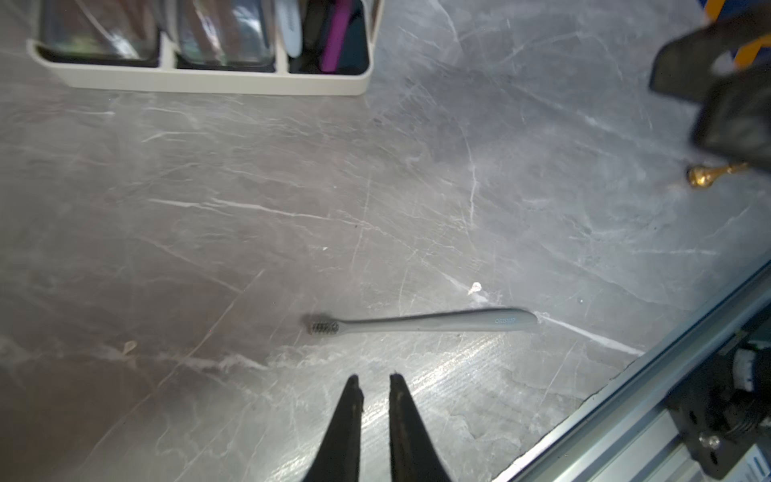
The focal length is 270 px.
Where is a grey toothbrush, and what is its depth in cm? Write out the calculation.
Position in the image: (499, 318)
Endpoints: (310, 324), (536, 319)
Span in pixels = √((536 - 310)² + (324 - 319)²) = 226 px
True span ≈ 18.9 cm
Depth = focal length × true span / span in pixels = 270 × 18.9 / 226 = 22.6 cm
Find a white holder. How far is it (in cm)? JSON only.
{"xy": [164, 77], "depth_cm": 19.1}
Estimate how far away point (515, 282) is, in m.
0.234
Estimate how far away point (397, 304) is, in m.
0.210
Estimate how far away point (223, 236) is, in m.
0.194
